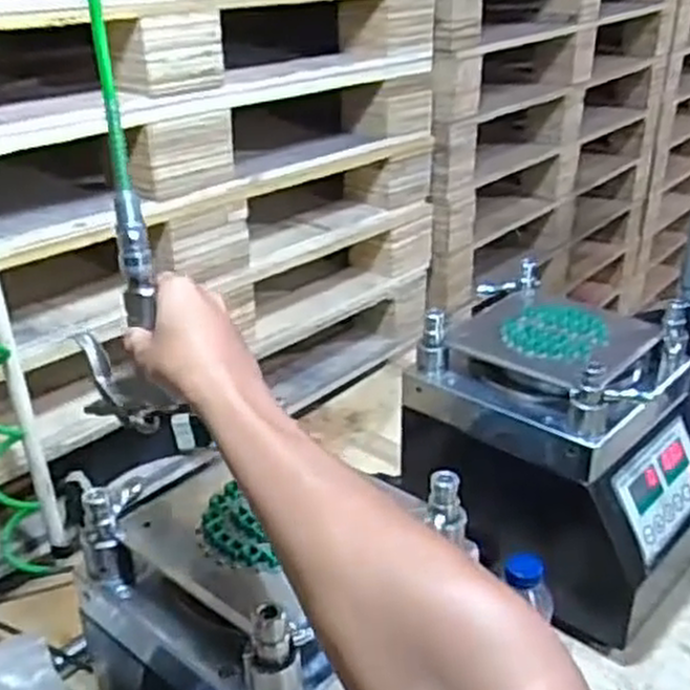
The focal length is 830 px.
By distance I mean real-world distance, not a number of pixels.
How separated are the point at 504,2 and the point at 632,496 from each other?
4.615ft

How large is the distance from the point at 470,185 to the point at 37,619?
1.141 m

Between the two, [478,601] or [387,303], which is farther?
[387,303]

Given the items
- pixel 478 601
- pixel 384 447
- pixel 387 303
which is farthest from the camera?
pixel 387 303

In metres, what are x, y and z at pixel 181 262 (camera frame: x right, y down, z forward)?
(-0.221, -0.110, 1.137)

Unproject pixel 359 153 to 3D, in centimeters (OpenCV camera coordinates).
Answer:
(2.4, -31.8, 141.4)

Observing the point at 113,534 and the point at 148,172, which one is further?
the point at 148,172

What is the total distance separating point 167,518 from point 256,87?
0.721m

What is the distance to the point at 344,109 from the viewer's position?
4.716ft

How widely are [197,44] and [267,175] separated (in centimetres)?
22.0

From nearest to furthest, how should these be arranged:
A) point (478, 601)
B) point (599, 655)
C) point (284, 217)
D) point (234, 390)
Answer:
point (478, 601) → point (234, 390) → point (599, 655) → point (284, 217)

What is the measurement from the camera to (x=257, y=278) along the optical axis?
1.253 meters

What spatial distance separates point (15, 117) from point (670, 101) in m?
2.007

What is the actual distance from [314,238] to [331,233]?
35 millimetres

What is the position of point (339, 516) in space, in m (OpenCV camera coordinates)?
(-0.003, 0.076, 0.365)

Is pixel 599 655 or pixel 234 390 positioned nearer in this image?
pixel 234 390

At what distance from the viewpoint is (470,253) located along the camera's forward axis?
1716mm

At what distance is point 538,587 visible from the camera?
708 mm

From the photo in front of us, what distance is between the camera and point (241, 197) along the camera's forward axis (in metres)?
1.194

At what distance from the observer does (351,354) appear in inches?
60.53

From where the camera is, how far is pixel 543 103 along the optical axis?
1826 mm

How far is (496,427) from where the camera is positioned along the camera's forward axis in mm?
977

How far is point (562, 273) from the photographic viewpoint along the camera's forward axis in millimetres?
2145
